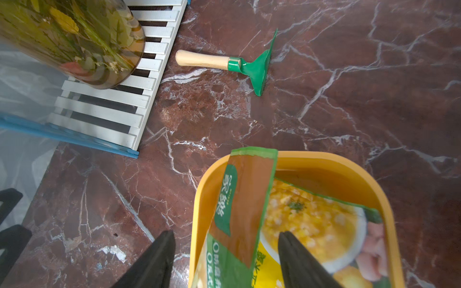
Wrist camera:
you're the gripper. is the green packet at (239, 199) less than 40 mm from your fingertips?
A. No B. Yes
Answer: B
